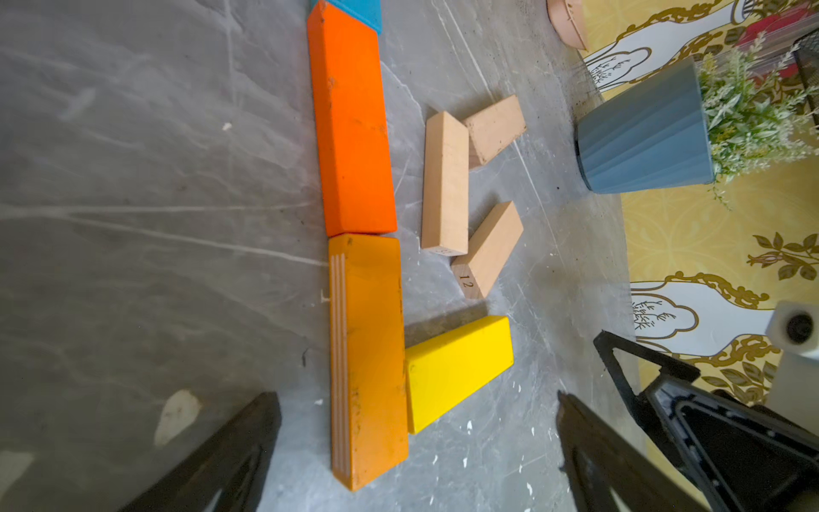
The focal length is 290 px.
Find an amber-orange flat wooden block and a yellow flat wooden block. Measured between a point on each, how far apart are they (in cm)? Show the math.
Amber-orange flat wooden block: at (368, 355), depth: about 11.2 cm
Yellow flat wooden block: at (456, 372), depth: about 14.5 cm
Offset across the image: about 4.4 cm
Depth offset = 14.5 - 11.2 = 3.3 cm
Straight-line distance = sqrt(offset across the image^2 + depth offset^2) = sqrt(4.4^2 + 3.3^2) = 5.5 cm
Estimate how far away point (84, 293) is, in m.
0.072
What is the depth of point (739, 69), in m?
0.285
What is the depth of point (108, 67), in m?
0.080
